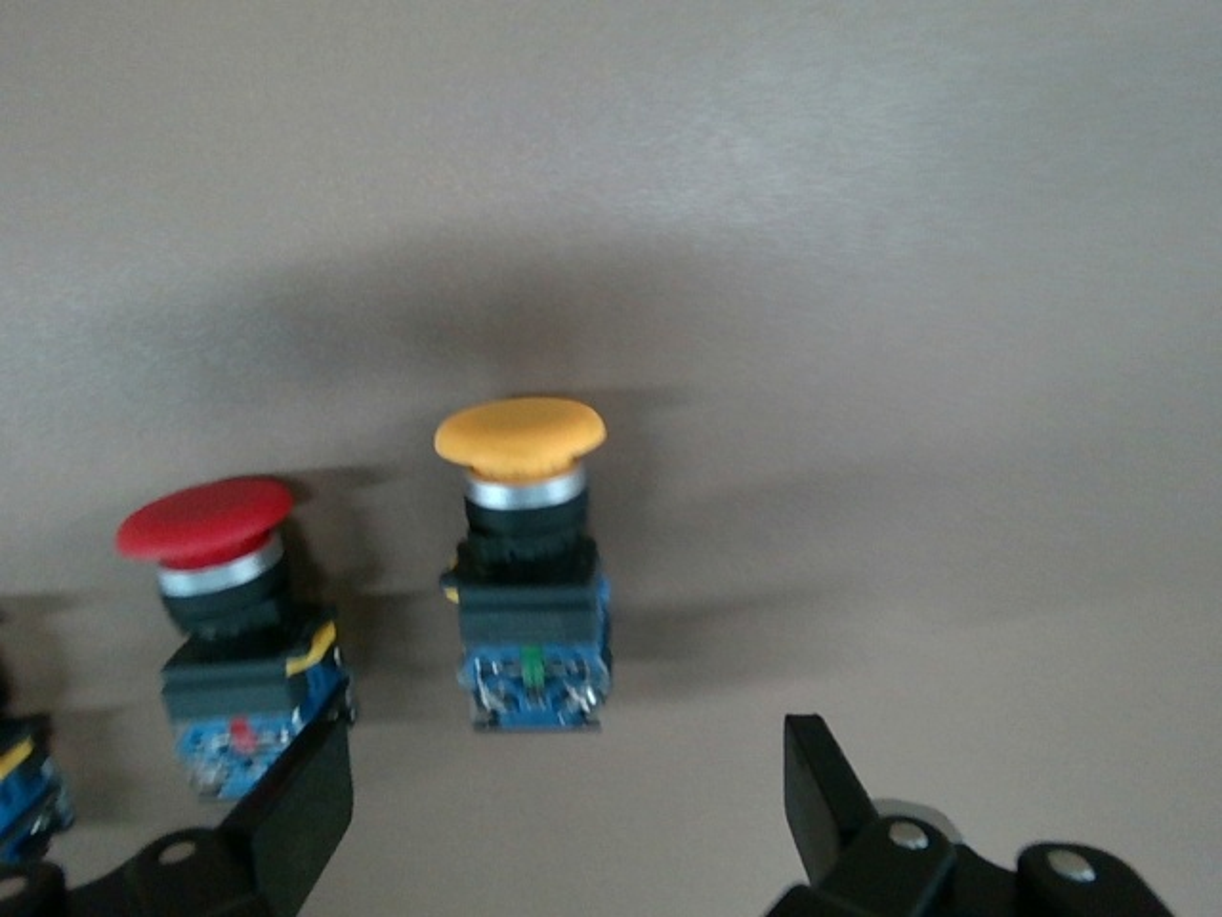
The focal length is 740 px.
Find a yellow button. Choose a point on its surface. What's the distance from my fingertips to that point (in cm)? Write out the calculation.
Where the fingertips would meet: at (566, 730), depth ≈ 16.4 cm
Yellow button: at (516, 440), depth ≈ 17.1 cm
Forward = object depth - fingertip depth = 17.1 - 16.4 = 0.7 cm
Right of the fingertips ≈ -1.2 cm
Down from the fingertips ≈ -6.5 cm
Distance = √(forward² + right² + down²) = √(0.7² + (-1.2)² + (-6.5)²) = 6.6 cm
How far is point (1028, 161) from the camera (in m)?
0.176
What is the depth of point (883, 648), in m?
0.212
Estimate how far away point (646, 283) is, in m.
0.185
